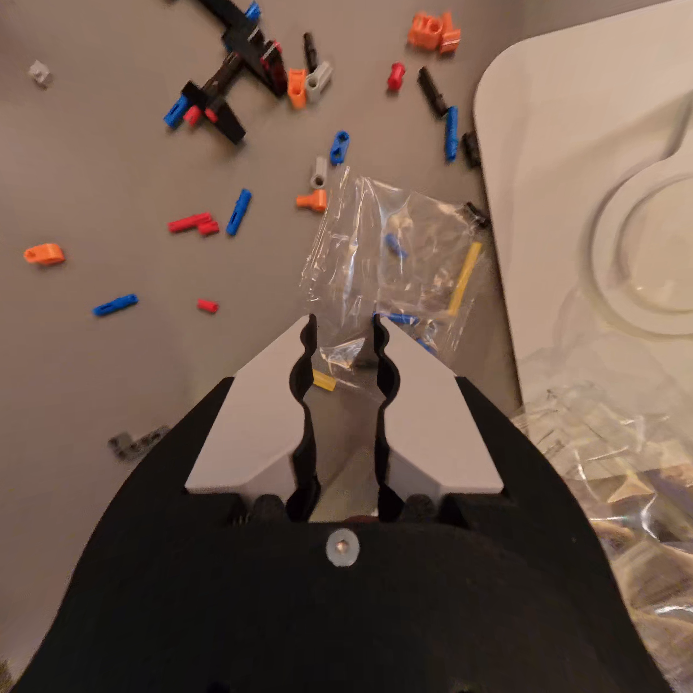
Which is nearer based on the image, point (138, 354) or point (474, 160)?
point (474, 160)

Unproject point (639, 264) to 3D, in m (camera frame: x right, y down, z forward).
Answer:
(0.142, -0.040, 0.141)

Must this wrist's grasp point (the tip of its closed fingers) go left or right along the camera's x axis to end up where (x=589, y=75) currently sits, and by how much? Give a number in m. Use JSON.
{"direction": "right", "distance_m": 0.118}

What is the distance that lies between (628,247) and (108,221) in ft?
0.885

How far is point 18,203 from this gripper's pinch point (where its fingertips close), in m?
0.194

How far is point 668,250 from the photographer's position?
140 mm

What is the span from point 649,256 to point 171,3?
271 millimetres

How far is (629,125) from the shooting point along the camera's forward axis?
0.468 feet

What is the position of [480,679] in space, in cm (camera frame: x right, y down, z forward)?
(1.7, 4.3, 3.7)

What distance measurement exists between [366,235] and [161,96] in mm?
130

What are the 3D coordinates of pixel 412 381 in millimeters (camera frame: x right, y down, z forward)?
(21, 11, 92)

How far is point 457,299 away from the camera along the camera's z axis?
0.158m

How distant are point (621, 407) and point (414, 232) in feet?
0.473

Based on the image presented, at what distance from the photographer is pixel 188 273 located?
0.162 meters

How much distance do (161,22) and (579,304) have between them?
0.261m

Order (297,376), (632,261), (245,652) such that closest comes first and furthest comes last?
(245,652) < (297,376) < (632,261)

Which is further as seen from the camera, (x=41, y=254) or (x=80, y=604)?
(x=41, y=254)

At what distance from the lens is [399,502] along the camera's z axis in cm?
16.3

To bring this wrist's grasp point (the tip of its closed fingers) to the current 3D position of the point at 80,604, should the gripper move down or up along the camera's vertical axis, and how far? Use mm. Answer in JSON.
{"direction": "down", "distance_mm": 56}

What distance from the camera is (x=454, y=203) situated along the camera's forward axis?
0.503 ft

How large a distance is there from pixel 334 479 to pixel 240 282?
0.410 feet

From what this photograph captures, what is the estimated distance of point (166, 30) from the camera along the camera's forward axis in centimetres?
15.0

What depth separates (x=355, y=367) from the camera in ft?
0.536

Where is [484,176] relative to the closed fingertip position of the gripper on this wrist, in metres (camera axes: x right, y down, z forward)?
(0.070, -0.072, -0.004)

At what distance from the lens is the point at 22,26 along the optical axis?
0.498 ft

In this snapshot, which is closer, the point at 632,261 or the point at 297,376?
the point at 297,376

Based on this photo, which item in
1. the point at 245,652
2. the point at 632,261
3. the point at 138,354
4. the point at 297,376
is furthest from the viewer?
the point at 138,354
